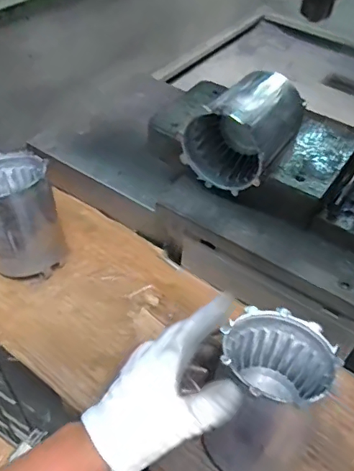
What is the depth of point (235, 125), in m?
0.48
